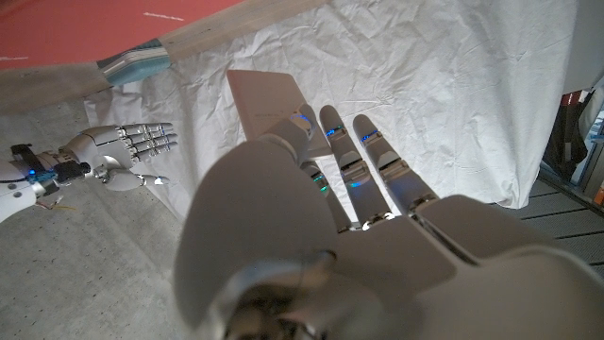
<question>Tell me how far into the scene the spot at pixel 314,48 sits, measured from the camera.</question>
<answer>About 717 millimeters.</answer>
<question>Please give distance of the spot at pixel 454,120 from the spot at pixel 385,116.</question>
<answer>About 249 millimeters.</answer>
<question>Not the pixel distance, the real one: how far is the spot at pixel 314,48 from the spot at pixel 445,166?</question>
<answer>About 673 millimeters.</answer>
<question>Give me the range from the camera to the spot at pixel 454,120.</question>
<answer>About 775 millimeters.</answer>
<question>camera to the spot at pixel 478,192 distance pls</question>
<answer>About 899 millimeters.</answer>
